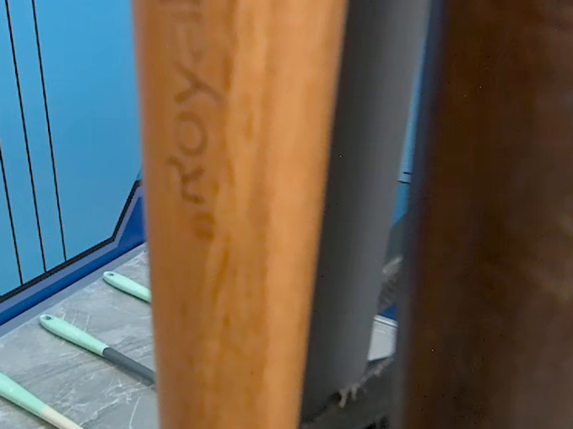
Checking: how far is the surface at column 29, row 251 from the surface at column 76, row 114 (millimeters)? Roughly is fine. Answer: 172
Checking: how far is the surface at column 136, row 390 from my camera right now (millimeters)? Roughly is fine. Answer: 542
Estimate how far from the lens the surface at column 39, row 414 is. I need it in millimeters. Roughly is fine. Answer: 492
